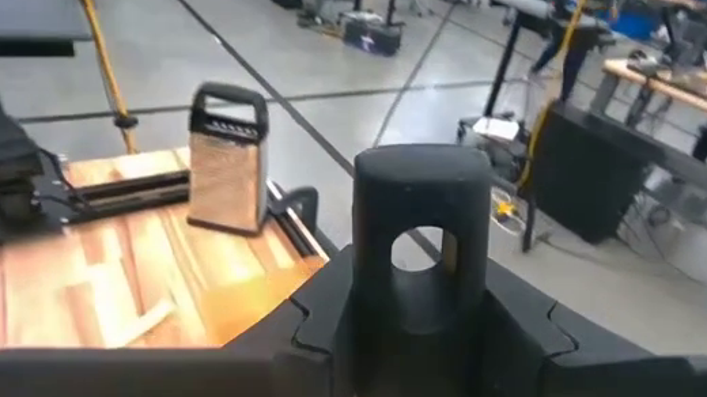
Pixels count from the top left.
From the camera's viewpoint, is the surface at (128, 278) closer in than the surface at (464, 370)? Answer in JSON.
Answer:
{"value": false}
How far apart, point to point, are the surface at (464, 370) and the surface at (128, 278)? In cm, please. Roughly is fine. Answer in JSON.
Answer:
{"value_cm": 67}
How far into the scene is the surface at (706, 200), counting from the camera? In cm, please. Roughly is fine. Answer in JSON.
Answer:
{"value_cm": 246}
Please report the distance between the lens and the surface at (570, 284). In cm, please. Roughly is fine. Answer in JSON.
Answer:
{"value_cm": 207}
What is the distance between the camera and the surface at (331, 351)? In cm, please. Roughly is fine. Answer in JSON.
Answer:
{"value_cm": 6}
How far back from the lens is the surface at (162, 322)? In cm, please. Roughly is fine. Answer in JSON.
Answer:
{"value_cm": 60}
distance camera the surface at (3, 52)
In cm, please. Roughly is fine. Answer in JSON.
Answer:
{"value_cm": 96}
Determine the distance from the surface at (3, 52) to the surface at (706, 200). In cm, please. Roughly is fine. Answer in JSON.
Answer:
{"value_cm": 320}
